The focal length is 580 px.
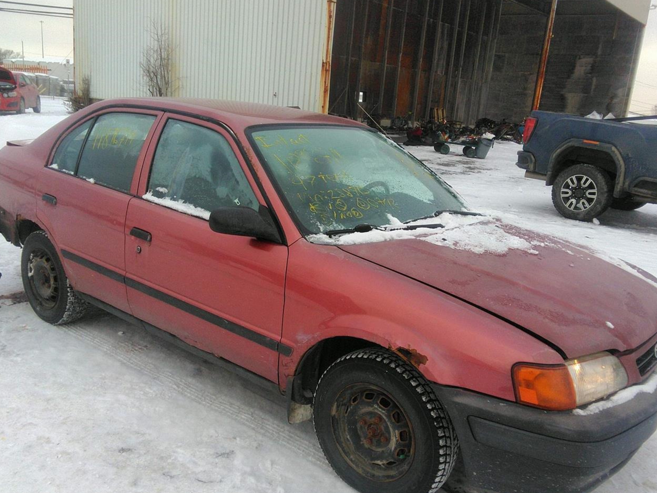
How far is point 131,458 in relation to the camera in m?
2.68

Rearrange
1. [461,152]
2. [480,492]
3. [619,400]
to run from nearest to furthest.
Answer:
[619,400] < [480,492] < [461,152]

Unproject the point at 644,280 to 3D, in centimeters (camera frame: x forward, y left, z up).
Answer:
(300, -163, -17)

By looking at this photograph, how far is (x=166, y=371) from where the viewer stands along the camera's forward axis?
11.5 feet

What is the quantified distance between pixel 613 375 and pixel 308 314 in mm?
1246

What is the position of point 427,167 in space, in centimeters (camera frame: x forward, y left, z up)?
(376, -64, 50)

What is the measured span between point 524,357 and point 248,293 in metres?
1.28

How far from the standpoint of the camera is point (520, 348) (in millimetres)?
2079

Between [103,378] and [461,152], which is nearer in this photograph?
[103,378]

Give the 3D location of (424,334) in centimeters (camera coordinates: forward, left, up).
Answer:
(222, -37, -34)

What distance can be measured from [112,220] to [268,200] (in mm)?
1127

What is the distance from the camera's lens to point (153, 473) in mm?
2585

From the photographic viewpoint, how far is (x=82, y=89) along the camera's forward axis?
835 inches

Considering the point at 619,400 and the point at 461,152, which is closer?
the point at 619,400

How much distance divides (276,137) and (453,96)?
22.7 meters

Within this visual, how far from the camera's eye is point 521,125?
82.3 ft

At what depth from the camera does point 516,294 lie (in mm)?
2362

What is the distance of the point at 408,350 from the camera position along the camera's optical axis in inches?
88.0

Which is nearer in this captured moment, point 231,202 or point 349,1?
point 231,202

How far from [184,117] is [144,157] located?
0.33 m

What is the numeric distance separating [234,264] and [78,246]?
1.39 metres

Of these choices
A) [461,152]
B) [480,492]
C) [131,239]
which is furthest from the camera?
[461,152]

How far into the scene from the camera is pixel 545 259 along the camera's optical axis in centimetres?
281
